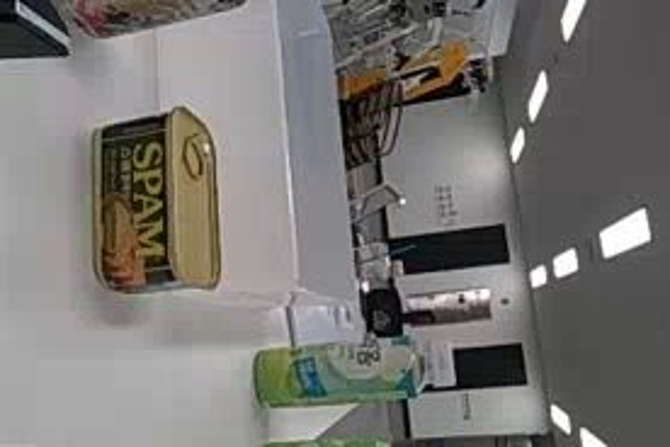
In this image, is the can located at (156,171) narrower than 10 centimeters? Yep
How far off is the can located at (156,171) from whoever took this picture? Its depth is about 0.278 meters.
